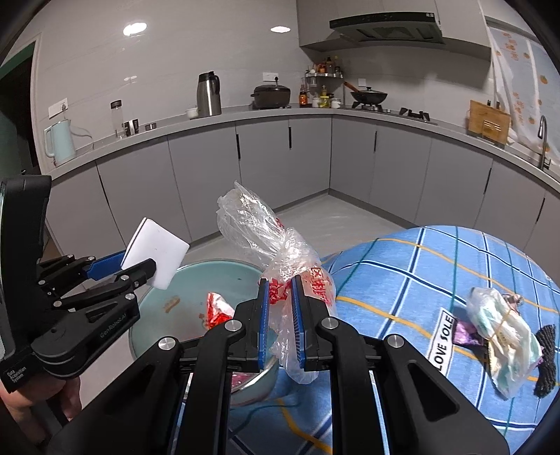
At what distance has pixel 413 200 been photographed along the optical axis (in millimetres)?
1259

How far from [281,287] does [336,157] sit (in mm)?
1743

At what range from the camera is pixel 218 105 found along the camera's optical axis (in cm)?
101.6

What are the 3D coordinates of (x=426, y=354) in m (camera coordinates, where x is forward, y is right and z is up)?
(0.160, 0.159, -0.132)

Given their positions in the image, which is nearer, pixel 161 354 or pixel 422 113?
pixel 161 354

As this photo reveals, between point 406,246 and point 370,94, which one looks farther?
point 370,94

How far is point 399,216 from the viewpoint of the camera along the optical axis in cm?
140.2

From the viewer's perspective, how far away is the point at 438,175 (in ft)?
3.406

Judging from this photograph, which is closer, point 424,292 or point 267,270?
point 267,270

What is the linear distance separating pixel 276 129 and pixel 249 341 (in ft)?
4.569

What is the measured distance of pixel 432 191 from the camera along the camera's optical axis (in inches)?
43.91

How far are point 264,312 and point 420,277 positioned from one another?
26.5cm

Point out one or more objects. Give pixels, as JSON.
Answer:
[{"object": "crumpled clear plastic bag", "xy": [251, 223]}, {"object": "purple wrapper", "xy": [464, 333]}]

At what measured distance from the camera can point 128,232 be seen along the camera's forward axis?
3.184 ft

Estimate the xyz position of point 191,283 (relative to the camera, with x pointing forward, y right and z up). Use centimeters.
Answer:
(33.7, -14.3, -9.1)

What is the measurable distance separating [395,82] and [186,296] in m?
2.136

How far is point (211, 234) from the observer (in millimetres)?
1344

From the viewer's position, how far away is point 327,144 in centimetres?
162.6
